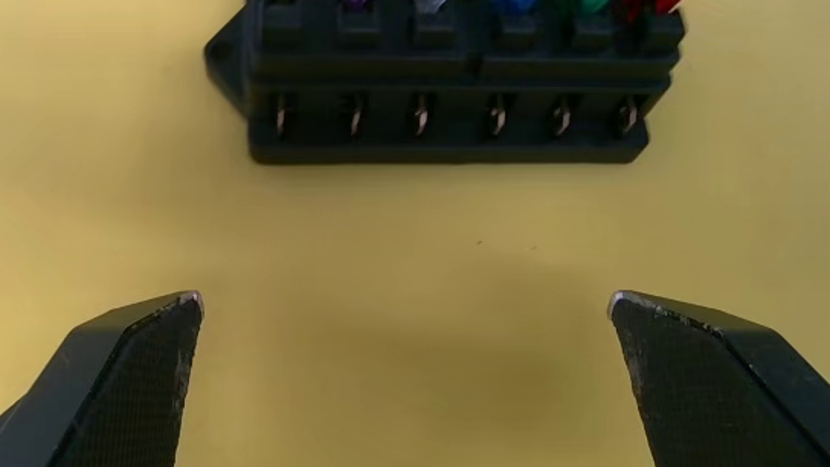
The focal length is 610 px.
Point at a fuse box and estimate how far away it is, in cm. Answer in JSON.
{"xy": [417, 43], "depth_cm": 11.7}
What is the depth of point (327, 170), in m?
0.140
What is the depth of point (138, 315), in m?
0.083
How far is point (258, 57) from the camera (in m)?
0.117
